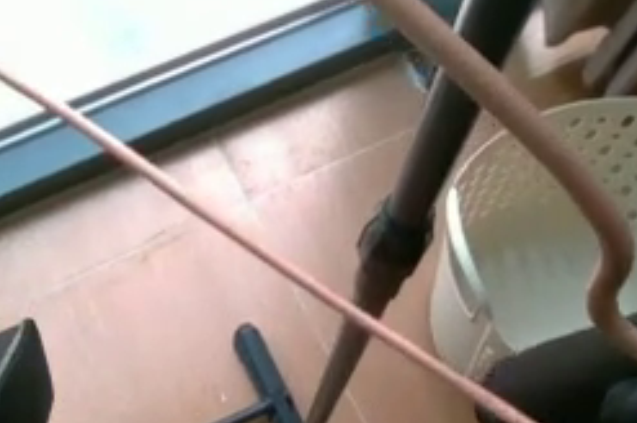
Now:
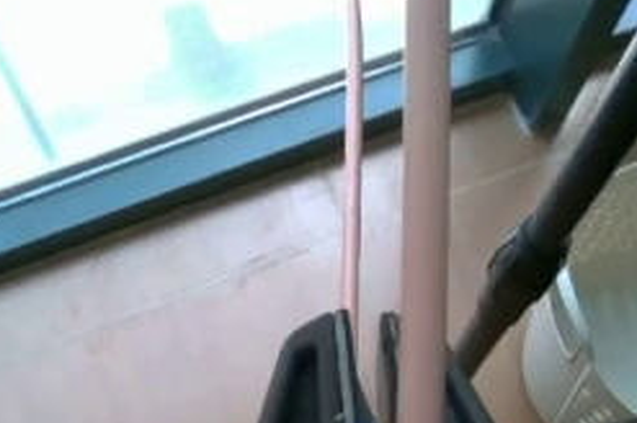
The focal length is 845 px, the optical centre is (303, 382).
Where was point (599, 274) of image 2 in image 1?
[498, 232]
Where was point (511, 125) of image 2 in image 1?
[406, 83]
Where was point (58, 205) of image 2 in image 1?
out of view
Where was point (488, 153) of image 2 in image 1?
[384, 113]
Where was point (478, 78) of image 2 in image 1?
[364, 40]
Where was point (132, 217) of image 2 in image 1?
[25, 199]
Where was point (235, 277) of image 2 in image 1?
[137, 254]
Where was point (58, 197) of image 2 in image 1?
out of view
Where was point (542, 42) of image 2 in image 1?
out of view
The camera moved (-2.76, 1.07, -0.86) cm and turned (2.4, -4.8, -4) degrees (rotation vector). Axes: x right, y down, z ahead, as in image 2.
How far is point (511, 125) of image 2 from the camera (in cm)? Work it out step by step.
Match in image 1: (406, 83)
Lens distortion: small
With the camera's turn undone = (406, 83) rotated by (-2.4, 4.8, 4) degrees = (496, 129)
Shift in x = 496 - 511 = -15 px
Pixels from centre = 496 - 303 = 193 px
Depth = (focal length * move right - pixels from centre * move ahead) / shift = (845 * (-2.76) - 193 * (-0.86)) / (-15) = (-2332.2 - (-165.98)) / (-15) = -2166.22 / (-15) = 144.4 cm
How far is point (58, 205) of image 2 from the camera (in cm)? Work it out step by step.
Match in image 1: out of view, so can't triangulate
Depth: about 130.1 cm
